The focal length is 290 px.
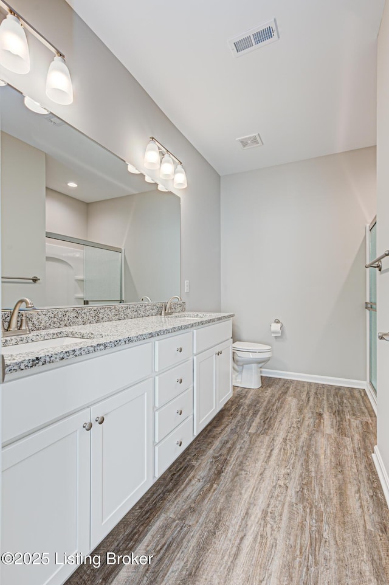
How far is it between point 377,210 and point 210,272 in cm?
183

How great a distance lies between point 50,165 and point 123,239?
0.61 metres

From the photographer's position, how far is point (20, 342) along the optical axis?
3.88 ft

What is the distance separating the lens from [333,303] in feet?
9.96

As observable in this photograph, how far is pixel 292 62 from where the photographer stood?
6.24 ft

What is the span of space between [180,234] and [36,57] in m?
1.52

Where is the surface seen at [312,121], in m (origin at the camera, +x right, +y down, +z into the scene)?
(1.02, -1.48, 2.52)

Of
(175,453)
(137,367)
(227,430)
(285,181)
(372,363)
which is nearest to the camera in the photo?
(137,367)

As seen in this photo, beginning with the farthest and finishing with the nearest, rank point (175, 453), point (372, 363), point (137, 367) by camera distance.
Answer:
1. point (372, 363)
2. point (175, 453)
3. point (137, 367)

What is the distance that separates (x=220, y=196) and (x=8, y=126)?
266cm

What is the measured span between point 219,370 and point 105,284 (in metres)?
1.03

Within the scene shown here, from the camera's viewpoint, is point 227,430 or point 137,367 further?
point 227,430

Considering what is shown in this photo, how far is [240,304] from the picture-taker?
3.51 m

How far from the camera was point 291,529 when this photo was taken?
4.04 ft

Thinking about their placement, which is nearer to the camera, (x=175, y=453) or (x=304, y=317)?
(x=175, y=453)

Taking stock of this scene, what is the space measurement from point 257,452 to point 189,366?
71cm

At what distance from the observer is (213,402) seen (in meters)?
2.05

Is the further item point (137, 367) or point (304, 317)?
point (304, 317)

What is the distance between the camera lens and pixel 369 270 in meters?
2.78

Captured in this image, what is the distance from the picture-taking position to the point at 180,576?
104 centimetres

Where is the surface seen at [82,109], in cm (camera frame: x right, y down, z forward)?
(-62, -101, 161)

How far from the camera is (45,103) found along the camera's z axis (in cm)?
141

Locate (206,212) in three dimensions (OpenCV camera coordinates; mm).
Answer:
(138, -882, 3205)
